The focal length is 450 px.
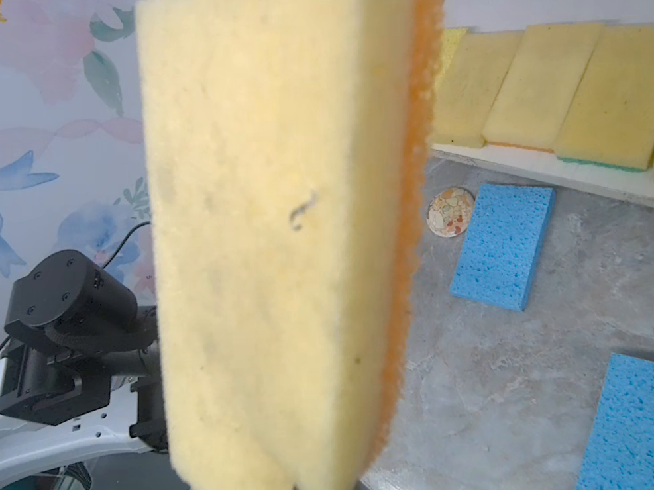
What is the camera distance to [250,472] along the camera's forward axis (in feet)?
0.33

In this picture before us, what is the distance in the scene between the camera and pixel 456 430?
1.424 ft

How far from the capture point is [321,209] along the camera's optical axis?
68mm

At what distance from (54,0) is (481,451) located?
2.376 feet

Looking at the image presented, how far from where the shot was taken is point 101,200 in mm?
702

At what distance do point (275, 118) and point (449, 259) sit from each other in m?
0.45

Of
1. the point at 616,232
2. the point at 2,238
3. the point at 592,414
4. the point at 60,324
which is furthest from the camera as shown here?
the point at 2,238

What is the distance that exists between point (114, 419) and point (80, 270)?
9.86 inches

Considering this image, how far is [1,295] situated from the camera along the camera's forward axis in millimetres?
650

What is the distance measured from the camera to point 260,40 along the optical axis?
0.07 metres

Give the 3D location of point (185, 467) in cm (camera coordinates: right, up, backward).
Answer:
(-3.9, -5.8, -12.4)

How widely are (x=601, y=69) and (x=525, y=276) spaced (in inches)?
7.16

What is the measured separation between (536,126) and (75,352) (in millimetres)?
425

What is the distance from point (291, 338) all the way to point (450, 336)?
16.59 inches

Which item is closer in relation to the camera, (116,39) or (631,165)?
(631,165)

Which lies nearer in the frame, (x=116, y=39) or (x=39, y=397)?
(x=39, y=397)

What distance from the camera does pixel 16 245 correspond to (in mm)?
642

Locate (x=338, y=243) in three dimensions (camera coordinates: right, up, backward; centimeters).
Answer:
(0.2, 0.0, -6.7)

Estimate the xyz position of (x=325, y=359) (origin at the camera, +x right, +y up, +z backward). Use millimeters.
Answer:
(0, -18, -73)

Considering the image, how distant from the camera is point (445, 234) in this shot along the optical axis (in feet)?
1.68

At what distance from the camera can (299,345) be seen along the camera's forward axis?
7.8 centimetres

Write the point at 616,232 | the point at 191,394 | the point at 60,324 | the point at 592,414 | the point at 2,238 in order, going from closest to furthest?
the point at 191,394 → the point at 60,324 → the point at 592,414 → the point at 616,232 → the point at 2,238
